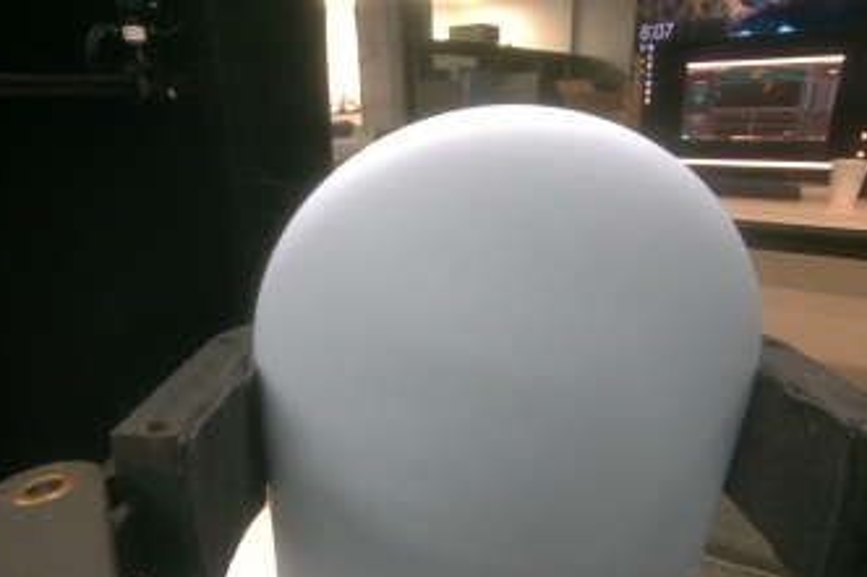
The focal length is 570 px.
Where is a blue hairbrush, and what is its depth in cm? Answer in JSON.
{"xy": [507, 379], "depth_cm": 7.5}
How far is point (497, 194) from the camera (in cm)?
7.4
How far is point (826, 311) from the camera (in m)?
1.388
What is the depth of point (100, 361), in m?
1.227
